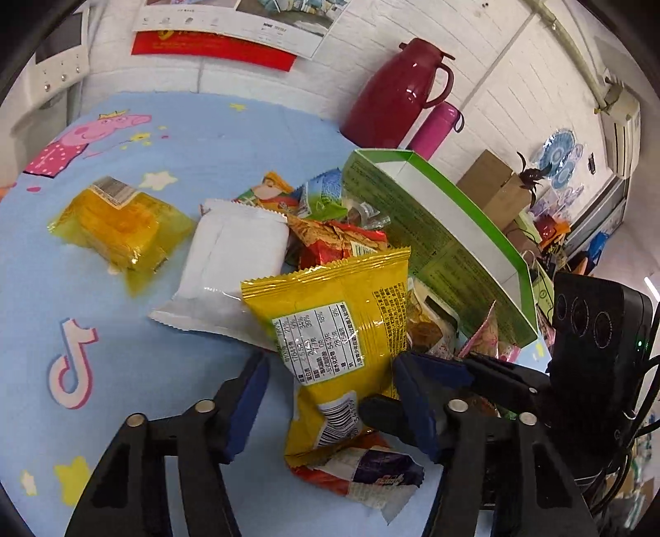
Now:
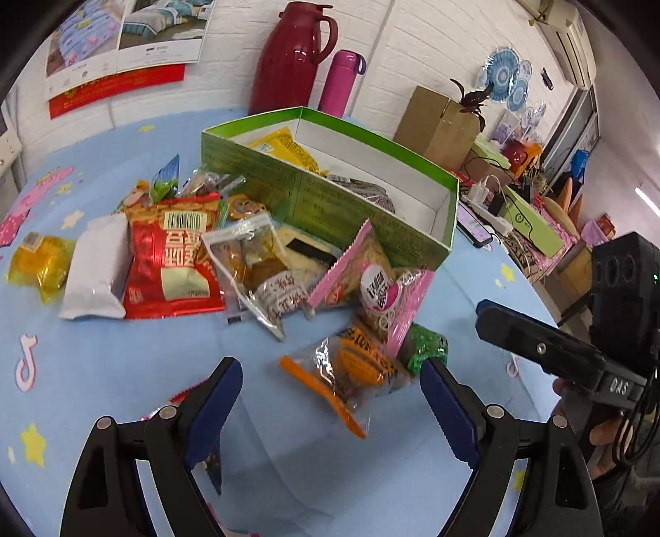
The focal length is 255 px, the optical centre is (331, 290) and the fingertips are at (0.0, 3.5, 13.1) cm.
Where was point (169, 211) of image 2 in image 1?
[354, 241]
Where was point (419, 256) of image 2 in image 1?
[511, 333]
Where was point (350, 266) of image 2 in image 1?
[481, 337]
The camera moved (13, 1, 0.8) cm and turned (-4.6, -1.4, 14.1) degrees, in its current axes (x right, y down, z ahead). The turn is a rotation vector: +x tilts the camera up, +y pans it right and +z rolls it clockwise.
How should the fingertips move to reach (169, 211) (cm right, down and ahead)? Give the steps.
Match in image 1: (354, 241)
Lens distortion: too large to triangulate
Depth by eye ~ 15.7 cm
Right of the camera ~ -12.1 cm
Down from the camera ~ -6.0 cm
From the fingertips = (right, down, depth) - fingertips = (-12.1, -6.0, 15.7) - (0.0, 3.5, 13.1) = (-12.1, -9.5, 2.6) cm
If I closed now, would that point be between the fingertips? no
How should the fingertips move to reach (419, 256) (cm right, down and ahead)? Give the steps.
Match in image 1: (511, 333)
Lens distortion: too large to triangulate
Depth by eye ~ 20.2 cm
Right of the camera ~ 7.3 cm
Down from the camera ~ -2.8 cm
From the fingertips = (right, down, depth) - fingertips = (7.3, -2.8, 20.2) - (0.0, 3.5, 13.1) = (7.3, -6.3, 7.1) cm
If I closed now, would that point be between the fingertips? no
